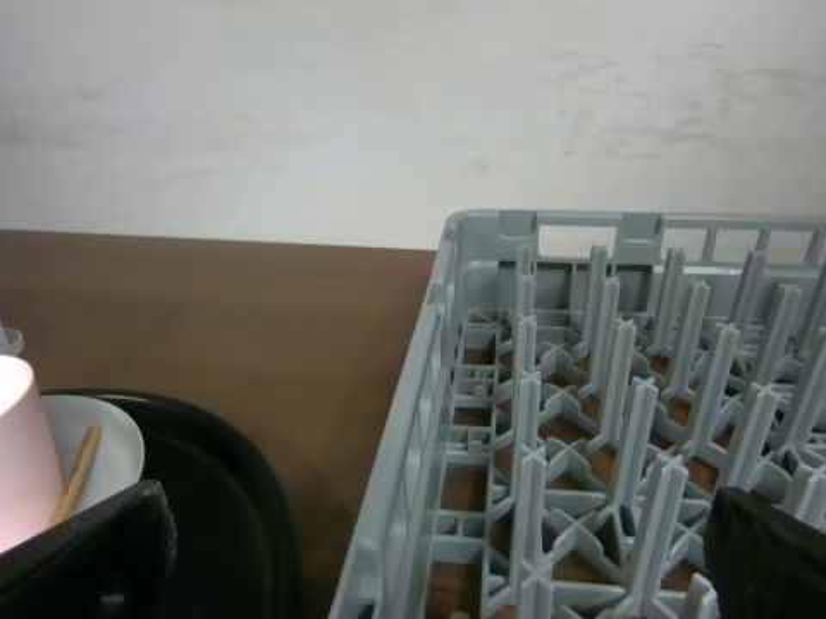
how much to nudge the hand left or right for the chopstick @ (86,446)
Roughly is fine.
Estimate: 21 cm left.
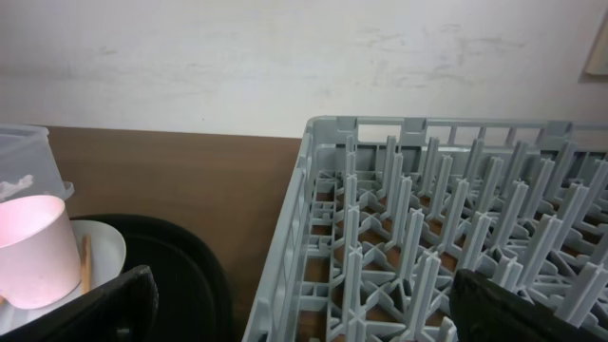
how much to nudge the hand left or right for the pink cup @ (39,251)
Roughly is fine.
Estimate: 22 cm left.
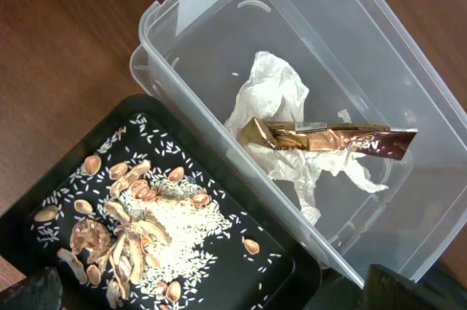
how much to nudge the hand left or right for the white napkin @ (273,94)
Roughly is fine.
Estimate: 6 cm right.
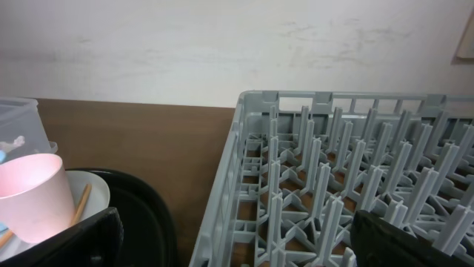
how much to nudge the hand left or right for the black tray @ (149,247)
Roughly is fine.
Estimate: 10 cm left.
